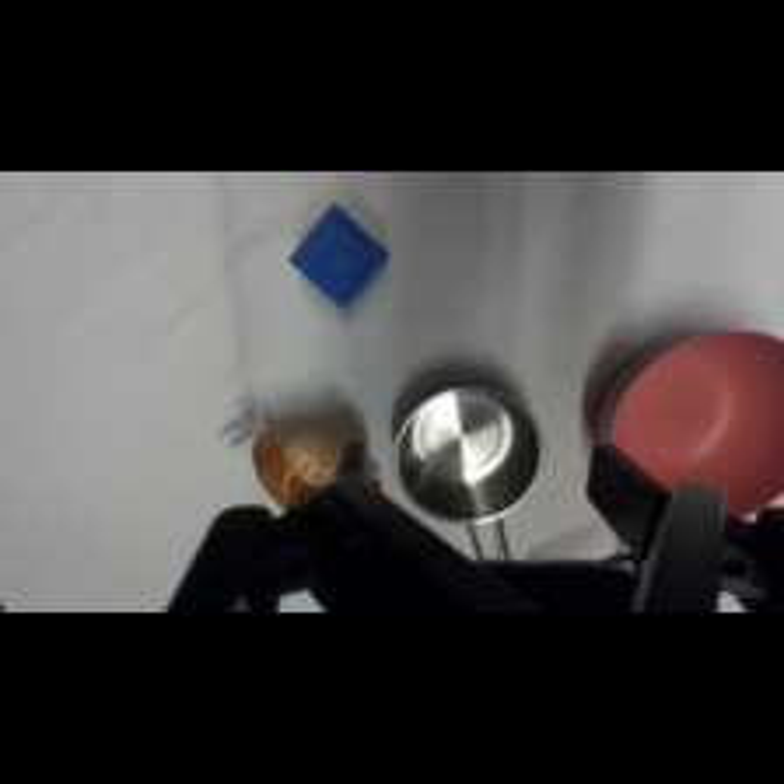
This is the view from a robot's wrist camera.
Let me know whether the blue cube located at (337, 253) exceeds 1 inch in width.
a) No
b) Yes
b

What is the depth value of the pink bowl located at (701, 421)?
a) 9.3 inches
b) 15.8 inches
b

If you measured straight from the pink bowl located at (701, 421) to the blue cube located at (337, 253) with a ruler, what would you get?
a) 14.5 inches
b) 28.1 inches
a

